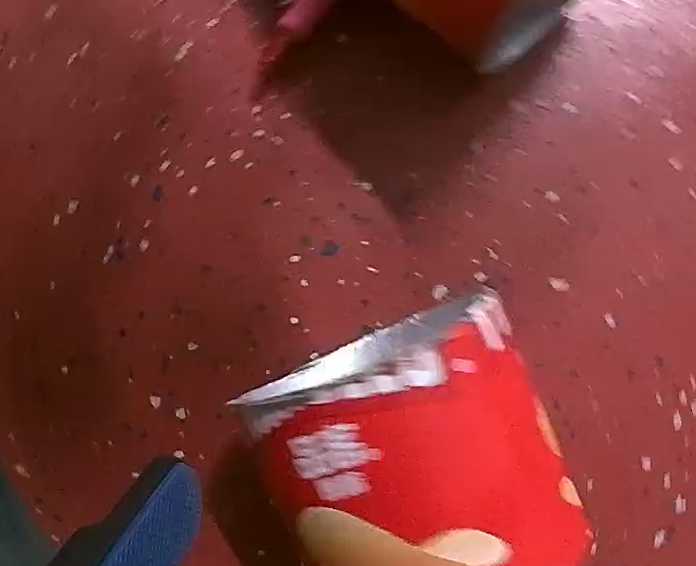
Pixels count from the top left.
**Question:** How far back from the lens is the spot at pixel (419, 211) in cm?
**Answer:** 16.5 centimetres

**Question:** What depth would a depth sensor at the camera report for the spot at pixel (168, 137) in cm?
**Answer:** 16.5 centimetres

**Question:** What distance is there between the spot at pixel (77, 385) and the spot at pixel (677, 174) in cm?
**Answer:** 19.3 centimetres

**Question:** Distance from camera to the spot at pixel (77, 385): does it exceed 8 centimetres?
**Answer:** yes

